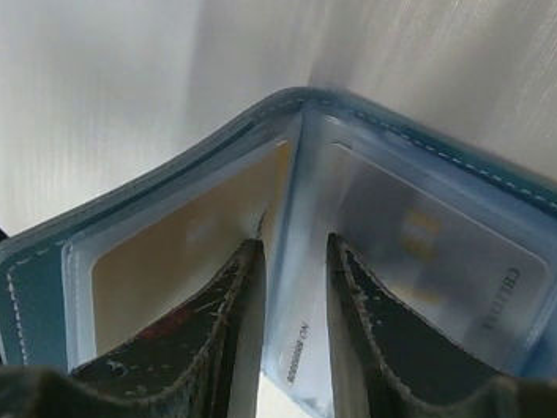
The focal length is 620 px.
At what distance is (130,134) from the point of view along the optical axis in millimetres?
195

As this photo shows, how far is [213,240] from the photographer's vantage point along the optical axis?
0.461 ft

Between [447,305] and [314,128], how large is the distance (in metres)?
0.05

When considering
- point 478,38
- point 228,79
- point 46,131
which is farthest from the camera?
point 46,131

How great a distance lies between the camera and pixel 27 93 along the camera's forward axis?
0.22m

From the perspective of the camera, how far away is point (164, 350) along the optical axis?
0.277 feet

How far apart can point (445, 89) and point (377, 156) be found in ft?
0.07

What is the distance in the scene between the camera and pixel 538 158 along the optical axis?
0.385 ft

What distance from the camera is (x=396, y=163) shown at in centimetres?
13.6

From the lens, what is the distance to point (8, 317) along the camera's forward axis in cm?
10.7

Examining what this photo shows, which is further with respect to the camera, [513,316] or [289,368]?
[289,368]

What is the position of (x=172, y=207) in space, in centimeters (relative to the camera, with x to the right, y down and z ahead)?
(-2.0, 0.0, 12.2)

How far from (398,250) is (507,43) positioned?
0.06 m

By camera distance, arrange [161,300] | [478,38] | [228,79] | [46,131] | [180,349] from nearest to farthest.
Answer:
[180,349] < [478,38] < [161,300] < [228,79] < [46,131]

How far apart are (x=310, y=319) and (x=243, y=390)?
65 mm

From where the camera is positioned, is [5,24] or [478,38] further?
[5,24]

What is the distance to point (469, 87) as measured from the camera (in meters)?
0.12

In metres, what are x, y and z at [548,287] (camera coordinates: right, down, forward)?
(0.056, 0.016, 0.127)

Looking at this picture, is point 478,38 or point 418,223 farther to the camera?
point 418,223

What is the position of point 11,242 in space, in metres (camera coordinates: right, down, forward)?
(-0.042, 0.005, 0.100)

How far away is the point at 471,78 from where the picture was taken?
0.388ft

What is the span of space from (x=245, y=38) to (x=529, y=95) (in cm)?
6.9

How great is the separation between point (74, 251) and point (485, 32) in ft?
0.27
